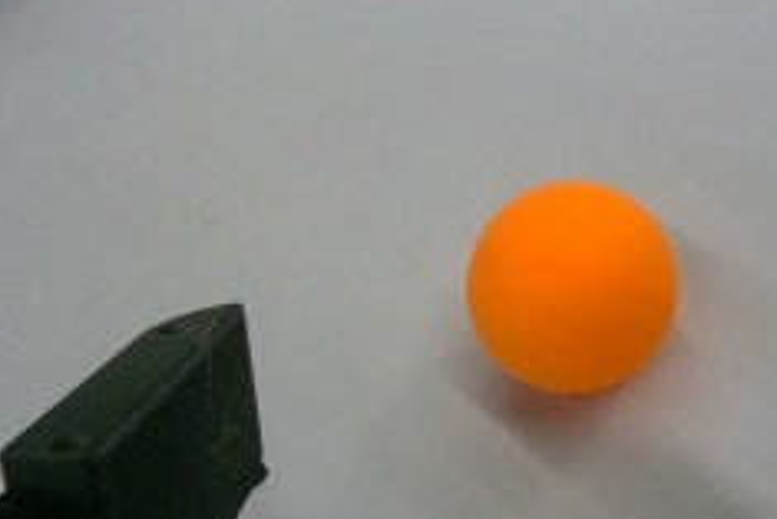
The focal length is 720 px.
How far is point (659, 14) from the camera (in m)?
0.20
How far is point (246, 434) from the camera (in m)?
0.10
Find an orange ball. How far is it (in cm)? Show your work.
Pixel: (573, 269)
Edge pixels: (467, 287), (676, 287)
Apparent size = 676 - 467 = 209 px
Actual size ≈ 3.8 cm
Depth = focal length * actual size / apparent size = 720 * 3.8 / 209 = 13.1 cm
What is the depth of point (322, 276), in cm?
18.2
